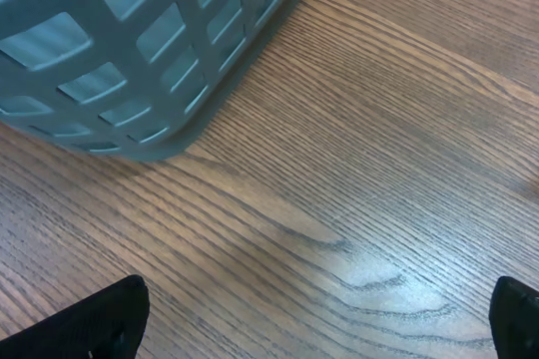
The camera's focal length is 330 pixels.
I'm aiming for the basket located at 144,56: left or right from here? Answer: left
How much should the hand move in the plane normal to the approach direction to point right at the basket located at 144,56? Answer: 2.6in to the left; 2.4in up
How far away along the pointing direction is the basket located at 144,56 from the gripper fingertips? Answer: 2.4in
